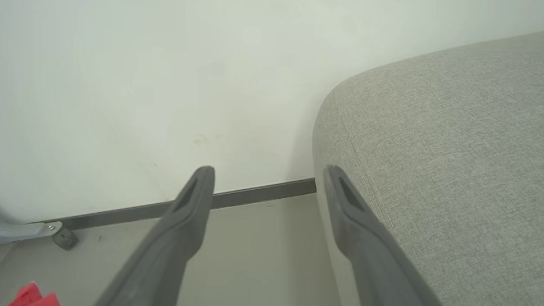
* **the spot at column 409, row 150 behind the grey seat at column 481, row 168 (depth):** 4.6cm
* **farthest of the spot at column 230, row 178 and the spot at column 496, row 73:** the spot at column 230, row 178
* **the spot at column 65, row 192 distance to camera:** 69.8cm
